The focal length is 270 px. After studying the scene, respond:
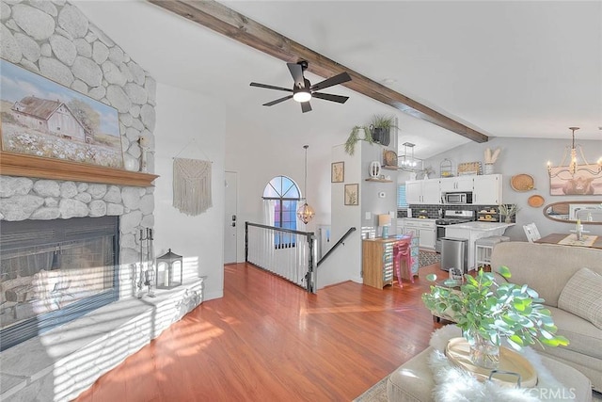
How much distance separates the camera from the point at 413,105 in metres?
4.15

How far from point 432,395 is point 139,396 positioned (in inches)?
78.2

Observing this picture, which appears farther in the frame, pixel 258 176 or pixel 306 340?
pixel 258 176

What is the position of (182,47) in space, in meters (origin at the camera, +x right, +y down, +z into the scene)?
(-1.21, -1.56, 2.73)

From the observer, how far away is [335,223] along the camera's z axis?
513cm

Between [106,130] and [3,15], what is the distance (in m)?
1.00

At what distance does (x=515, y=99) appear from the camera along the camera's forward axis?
136 inches

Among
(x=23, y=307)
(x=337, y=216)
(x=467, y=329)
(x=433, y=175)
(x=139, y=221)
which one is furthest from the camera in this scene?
(x=433, y=175)

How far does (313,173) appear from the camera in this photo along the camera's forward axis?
283 inches

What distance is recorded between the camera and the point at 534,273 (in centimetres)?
268

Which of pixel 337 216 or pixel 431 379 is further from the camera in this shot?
pixel 337 216

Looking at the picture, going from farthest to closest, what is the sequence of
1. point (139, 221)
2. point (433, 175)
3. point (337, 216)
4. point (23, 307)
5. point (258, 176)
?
1. point (433, 175)
2. point (258, 176)
3. point (337, 216)
4. point (139, 221)
5. point (23, 307)

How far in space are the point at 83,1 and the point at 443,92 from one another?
3986 mm

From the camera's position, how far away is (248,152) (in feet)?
19.6

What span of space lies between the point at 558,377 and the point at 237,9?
10.9ft

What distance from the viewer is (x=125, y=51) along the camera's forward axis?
2.82 m

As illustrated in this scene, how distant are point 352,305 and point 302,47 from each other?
319 cm

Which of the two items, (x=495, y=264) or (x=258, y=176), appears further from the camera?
(x=258, y=176)

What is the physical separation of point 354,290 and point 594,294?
2.67m

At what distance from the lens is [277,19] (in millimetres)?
2318

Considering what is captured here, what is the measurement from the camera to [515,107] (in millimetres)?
3828

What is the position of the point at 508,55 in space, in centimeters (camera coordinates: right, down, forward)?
(182, -128, 235)

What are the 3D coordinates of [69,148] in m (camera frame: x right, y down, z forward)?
(-1.97, -0.45, 2.27)
